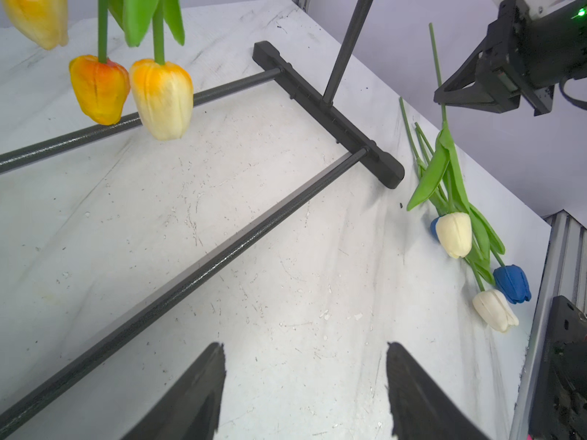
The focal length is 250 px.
approach-axis distance from the fingertips to the yellow tulip at pixel (156, 95): 10.5 cm
the yellow tulip at pixel (156, 95) height off gripper centerline, wrist view: up 8.2 cm
